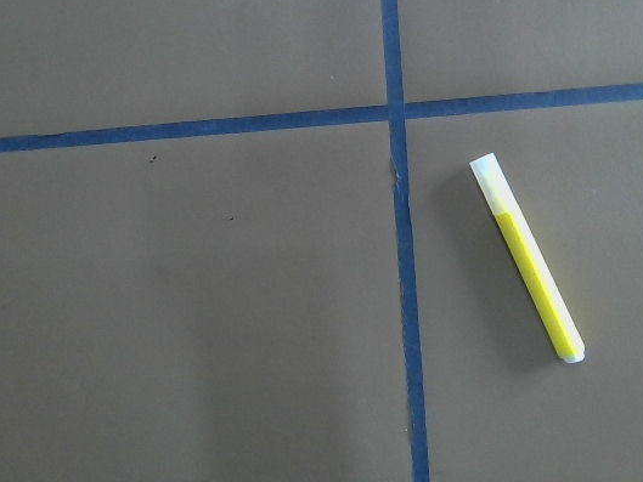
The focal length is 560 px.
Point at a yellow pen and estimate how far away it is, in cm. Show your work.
Pixel: (568, 342)
Opposite edges: (481, 158), (576, 360)
Apparent span = √((576 − 481)² + (360 − 158)²) = 223 px
Physical span ≈ 13.1 cm
Distance from the camera = focal length × physical span / apparent span = 560 × 13.1 / 223 = 32.9 cm
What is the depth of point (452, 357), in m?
0.35
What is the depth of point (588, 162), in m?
0.34
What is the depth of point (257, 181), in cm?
35.9
